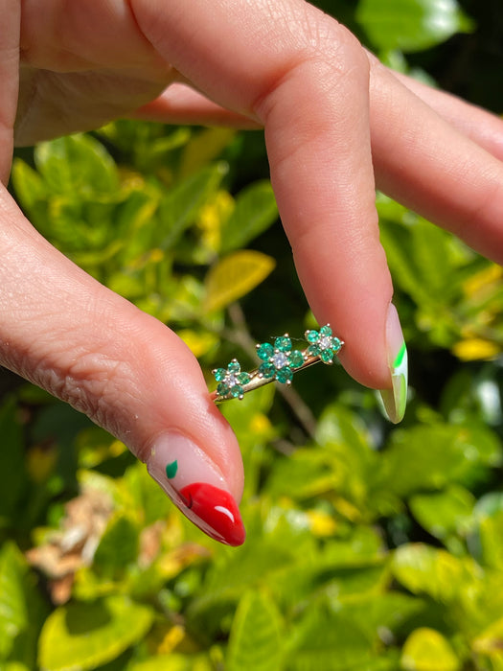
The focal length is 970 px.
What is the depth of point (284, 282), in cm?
54.0
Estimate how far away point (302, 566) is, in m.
0.40
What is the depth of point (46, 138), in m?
0.41
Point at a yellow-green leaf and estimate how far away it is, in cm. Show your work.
Position in the image: (91, 633)
Opposite edges: (38, 653), (152, 611)
Size in the image = sqrt((152 - 38)^2 + (653 - 611)^2) = 121 px
True size ≈ 4.7 cm
Distance = focal length * true size / size in the image = 970 * 4.7 / 121 = 37.7 cm
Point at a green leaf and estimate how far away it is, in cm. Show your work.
Position in the image: (439, 457)
Opposite edges: (382, 467), (500, 446)
Size in the image = sqrt((500 - 382)^2 + (467 - 446)^2) = 120 px
True size ≈ 5.3 cm
Distance = focal length * true size / size in the image = 970 * 5.3 / 120 = 42.8 cm
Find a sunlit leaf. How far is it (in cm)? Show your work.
Position in the image: (431, 571)
Opposite edges: (392, 561), (471, 581)
Size in the image = sqrt((471 - 392)^2 + (581 - 561)^2) = 81 px
True size ≈ 3.5 cm
Distance = focal length * true size / size in the image = 970 * 3.5 / 81 = 41.9 cm
